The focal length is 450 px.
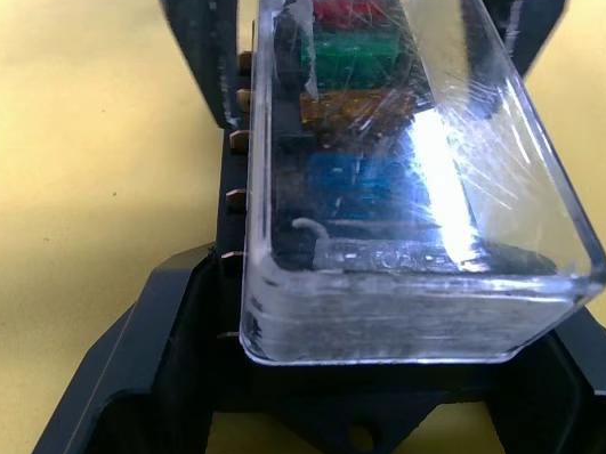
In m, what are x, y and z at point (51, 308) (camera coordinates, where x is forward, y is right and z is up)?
(0.091, -0.052, -0.017)

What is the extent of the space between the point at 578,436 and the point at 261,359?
0.144 ft

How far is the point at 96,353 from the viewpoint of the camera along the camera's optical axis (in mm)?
61

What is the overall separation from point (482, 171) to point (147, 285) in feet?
0.17

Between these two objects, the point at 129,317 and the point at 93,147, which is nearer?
the point at 129,317

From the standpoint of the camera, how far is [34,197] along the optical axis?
0.354 feet

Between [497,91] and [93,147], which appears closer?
[497,91]

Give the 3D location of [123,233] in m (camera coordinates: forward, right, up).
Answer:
(0.102, -0.041, -0.001)

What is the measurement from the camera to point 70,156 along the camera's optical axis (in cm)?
11.6

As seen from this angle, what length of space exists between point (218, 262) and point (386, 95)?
0.04 meters

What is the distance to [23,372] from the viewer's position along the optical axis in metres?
0.08

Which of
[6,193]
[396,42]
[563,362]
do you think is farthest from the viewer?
[6,193]

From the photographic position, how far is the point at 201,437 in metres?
0.07

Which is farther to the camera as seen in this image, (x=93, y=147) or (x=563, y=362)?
(x=93, y=147)

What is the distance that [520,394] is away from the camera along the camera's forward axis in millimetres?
67

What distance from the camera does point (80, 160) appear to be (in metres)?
0.12

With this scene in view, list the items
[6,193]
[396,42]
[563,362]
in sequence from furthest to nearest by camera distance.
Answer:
[6,193] → [396,42] → [563,362]

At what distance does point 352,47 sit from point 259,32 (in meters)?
0.02

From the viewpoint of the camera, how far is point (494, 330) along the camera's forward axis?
0.06 m

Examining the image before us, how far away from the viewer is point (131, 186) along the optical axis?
110 millimetres

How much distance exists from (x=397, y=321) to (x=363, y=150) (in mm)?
25

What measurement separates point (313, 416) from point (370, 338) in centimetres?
2.0

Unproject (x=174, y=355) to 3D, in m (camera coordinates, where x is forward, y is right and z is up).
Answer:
(0.059, -0.017, -0.017)
